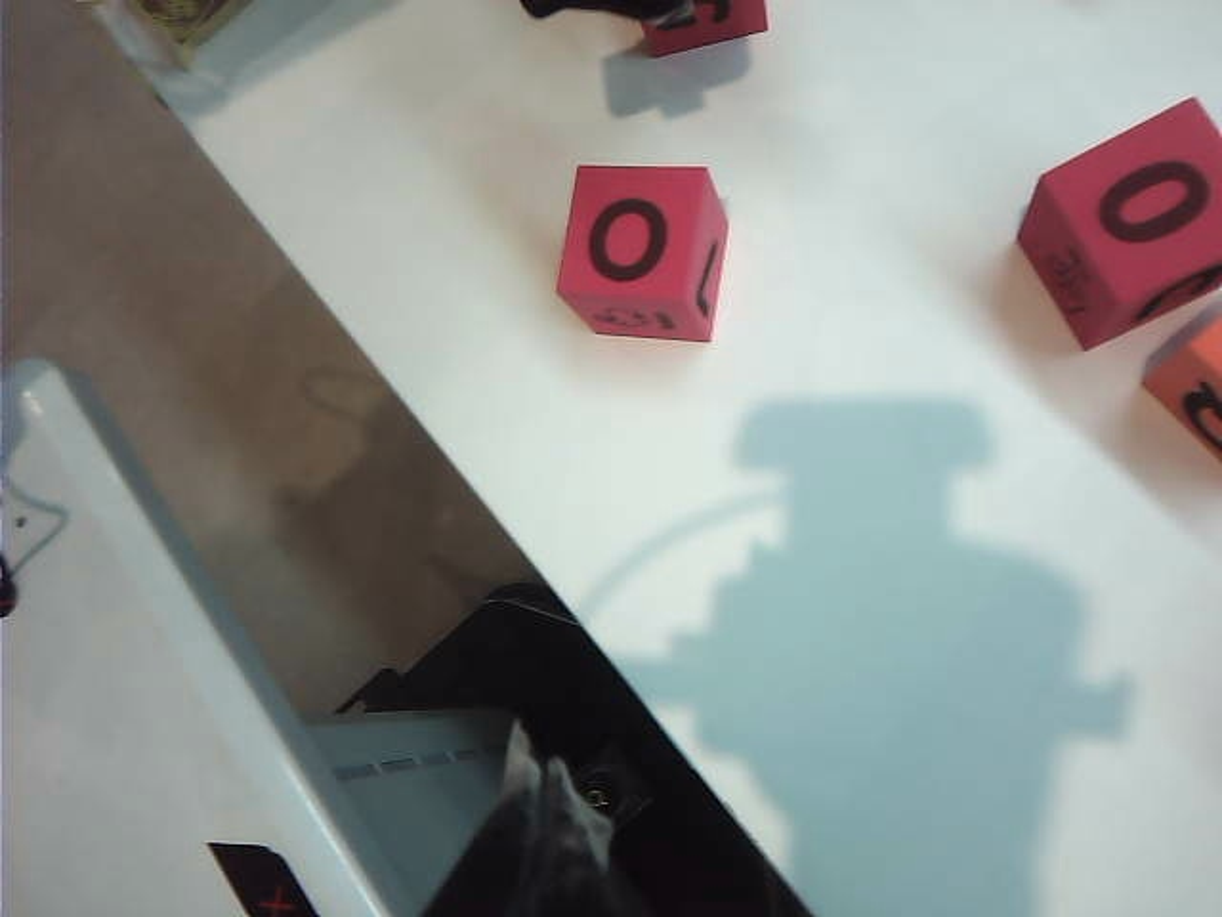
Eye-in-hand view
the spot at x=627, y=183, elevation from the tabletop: 5.0 cm
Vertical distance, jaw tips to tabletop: 24.4 cm
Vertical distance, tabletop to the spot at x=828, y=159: 0.0 cm
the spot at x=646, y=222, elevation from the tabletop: 5.0 cm
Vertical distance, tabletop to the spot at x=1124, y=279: 4.8 cm
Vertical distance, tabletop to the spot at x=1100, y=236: 4.9 cm
